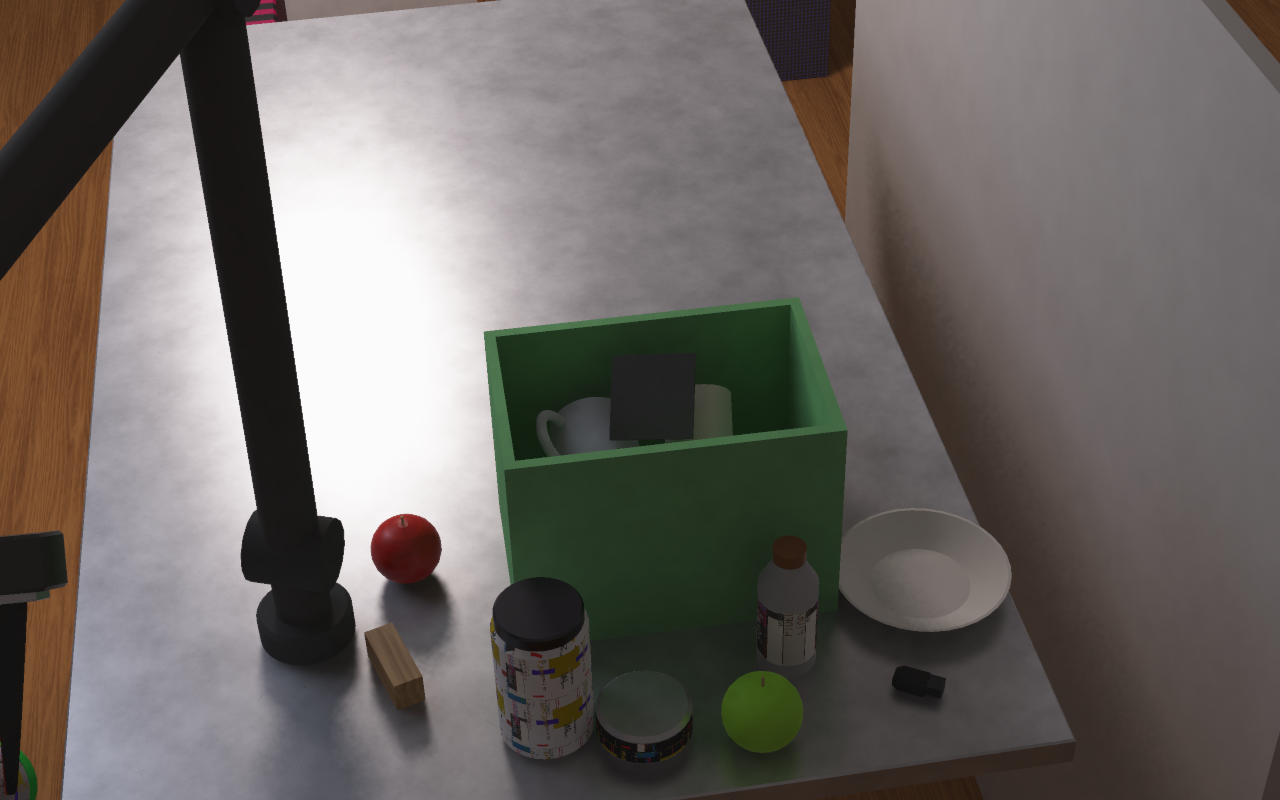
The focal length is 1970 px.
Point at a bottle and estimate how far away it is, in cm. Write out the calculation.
Location: (787, 610)
Edges: (757, 605), (817, 607)
Size in the image = √((817 − 757)² + (607 − 605)²) = 60 px
True size ≈ 5.3 cm
Depth = focal length × true size / size in the image = 1970 × 5.3 / 60 = 174.0 cm
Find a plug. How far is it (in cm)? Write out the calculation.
Location: (918, 682)
Edges: (893, 675), (943, 689)
Size in the image = √((943 − 893)² + (689 − 675)²) = 52 px
True size ≈ 4.6 cm
Depth = focal length × true size / size in the image = 1970 × 4.6 / 52 = 174.3 cm
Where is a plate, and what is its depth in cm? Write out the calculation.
Location: (923, 570)
Edges: (840, 565), (1010, 574)
Size in the image = √((1010 − 840)² + (574 − 565)²) = 170 px
True size ≈ 16.0 cm
Depth = focal length × true size / size in the image = 1970 × 16.0 / 170 = 185.4 cm
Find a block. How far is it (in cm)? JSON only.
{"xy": [395, 666], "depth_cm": 176.8}
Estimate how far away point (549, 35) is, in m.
2.736
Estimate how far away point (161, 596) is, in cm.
188.9
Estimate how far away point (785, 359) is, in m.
1.901
